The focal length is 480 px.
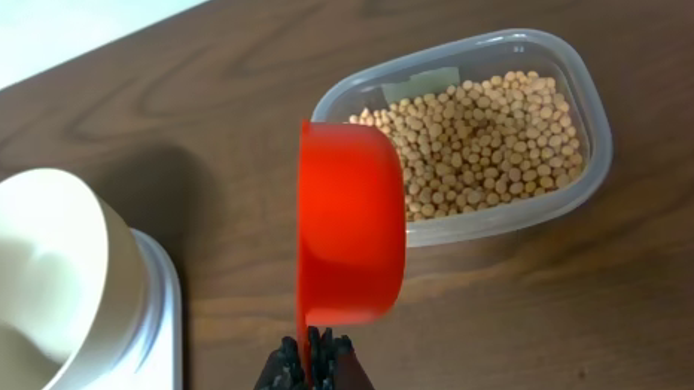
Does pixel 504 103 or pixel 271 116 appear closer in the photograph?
pixel 504 103

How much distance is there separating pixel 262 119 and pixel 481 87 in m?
0.185

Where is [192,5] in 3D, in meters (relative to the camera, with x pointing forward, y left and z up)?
(0.498, 0.162, 0.199)

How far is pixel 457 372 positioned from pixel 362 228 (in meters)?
0.229

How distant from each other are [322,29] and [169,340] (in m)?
0.292

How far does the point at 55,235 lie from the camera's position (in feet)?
1.177

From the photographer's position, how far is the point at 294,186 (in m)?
0.379

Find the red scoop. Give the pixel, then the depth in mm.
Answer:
(350, 229), 99 mm

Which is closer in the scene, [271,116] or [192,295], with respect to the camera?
[192,295]

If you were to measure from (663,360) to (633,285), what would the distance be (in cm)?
4.2

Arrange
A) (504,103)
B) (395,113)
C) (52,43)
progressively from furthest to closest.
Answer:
(52,43) > (395,113) > (504,103)

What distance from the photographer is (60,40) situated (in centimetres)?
50.1

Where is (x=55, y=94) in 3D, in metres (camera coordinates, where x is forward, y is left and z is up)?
(0.513, 0.326, 0.113)

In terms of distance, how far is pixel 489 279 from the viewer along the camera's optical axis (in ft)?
1.026

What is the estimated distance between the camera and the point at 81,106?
49.3 centimetres

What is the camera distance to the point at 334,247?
9.8 cm

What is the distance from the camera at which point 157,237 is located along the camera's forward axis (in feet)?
1.305

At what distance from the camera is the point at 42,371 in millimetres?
325
